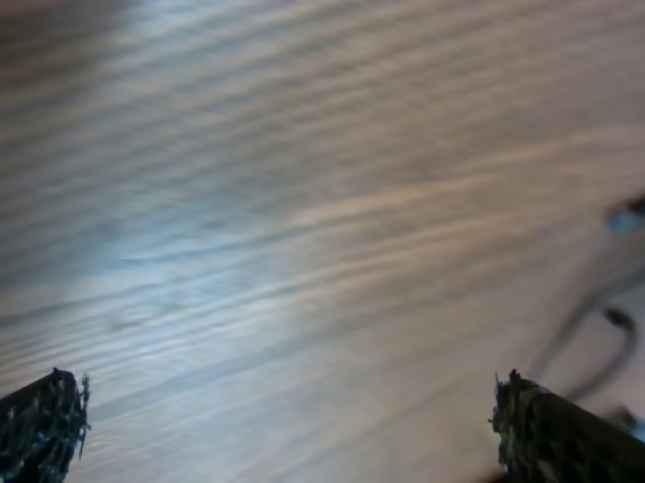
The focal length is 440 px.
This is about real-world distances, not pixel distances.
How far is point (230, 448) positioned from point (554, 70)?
0.254 metres

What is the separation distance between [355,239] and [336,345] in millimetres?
67

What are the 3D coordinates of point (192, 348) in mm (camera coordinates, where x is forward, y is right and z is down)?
(195, -59, 49)

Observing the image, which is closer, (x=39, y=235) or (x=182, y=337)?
(x=39, y=235)

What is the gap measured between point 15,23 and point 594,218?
0.300 metres

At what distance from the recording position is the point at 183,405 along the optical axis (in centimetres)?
21.1

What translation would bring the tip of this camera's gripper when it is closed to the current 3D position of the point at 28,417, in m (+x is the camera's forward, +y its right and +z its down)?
(-0.020, -0.046, -0.002)

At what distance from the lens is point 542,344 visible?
336 millimetres

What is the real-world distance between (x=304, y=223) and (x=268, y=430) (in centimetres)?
13.7

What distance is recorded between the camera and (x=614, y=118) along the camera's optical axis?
23.3cm

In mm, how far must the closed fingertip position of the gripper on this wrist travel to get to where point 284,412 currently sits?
167

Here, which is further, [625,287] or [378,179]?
[625,287]

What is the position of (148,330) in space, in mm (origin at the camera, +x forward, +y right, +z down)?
(180, -74, 38)

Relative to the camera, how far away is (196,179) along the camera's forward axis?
15.4 centimetres

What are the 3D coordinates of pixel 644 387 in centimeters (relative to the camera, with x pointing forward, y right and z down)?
(49.2, 34.9, 15.9)

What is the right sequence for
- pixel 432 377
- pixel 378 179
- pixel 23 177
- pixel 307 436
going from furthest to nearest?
pixel 432 377, pixel 307 436, pixel 378 179, pixel 23 177

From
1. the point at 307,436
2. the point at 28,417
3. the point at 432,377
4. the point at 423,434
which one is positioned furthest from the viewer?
the point at 423,434

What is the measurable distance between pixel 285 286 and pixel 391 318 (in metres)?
0.074

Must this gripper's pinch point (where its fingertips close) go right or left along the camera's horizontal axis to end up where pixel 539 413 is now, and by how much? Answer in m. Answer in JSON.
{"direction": "right", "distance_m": 0.048}

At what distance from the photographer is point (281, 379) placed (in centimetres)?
23.2

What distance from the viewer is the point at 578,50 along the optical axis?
19.8 cm

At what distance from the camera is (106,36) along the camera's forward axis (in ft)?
0.395

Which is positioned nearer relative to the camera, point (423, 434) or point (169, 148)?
point (169, 148)

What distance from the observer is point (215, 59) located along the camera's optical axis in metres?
0.136

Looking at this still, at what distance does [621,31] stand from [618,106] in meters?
0.040

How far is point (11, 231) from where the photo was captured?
5.37 inches

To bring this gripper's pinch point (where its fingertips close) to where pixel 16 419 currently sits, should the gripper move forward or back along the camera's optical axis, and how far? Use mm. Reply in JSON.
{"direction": "back", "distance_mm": 23}
